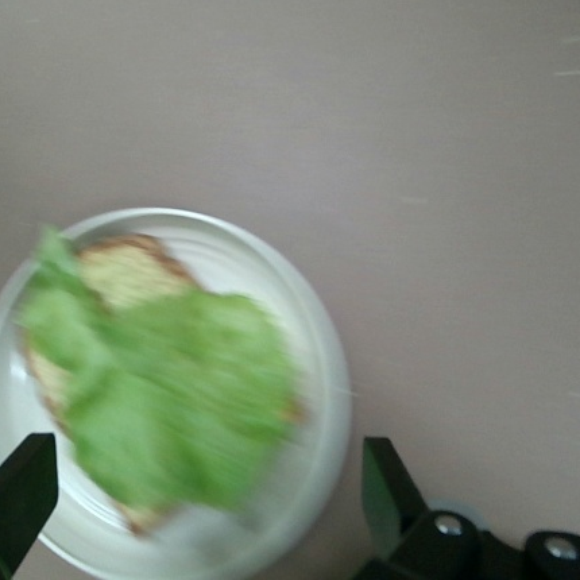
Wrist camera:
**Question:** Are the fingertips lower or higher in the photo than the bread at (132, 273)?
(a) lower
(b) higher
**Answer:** a

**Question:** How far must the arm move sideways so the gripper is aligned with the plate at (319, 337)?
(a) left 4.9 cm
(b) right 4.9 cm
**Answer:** b

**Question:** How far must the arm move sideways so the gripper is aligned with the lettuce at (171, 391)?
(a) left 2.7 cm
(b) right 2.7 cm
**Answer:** a

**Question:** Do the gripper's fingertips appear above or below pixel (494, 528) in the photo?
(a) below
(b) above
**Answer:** b

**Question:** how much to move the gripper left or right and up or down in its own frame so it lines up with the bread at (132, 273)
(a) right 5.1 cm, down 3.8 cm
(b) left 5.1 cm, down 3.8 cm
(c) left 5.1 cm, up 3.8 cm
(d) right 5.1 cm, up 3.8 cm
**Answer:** c

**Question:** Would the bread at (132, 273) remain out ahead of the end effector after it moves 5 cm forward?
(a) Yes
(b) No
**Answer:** a

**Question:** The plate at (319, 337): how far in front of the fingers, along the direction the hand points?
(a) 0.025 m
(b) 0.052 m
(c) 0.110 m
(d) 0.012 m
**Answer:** c

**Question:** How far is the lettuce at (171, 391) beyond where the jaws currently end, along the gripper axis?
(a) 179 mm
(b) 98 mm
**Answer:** b

